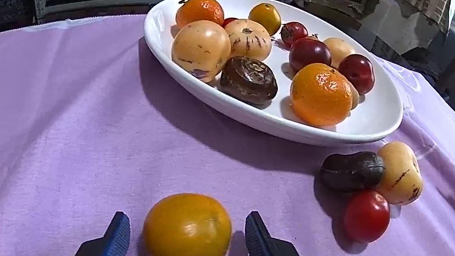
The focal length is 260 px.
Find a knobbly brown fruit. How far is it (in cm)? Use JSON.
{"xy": [249, 80], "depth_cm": 17.5}
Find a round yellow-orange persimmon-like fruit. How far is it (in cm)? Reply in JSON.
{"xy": [187, 235], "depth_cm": 9.7}
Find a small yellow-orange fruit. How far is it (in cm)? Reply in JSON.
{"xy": [264, 18], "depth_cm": 25.4}
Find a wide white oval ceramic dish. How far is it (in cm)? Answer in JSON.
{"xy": [376, 119], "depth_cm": 19.1}
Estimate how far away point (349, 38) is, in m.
0.27
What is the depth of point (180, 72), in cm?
15.9
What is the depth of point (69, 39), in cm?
24.9
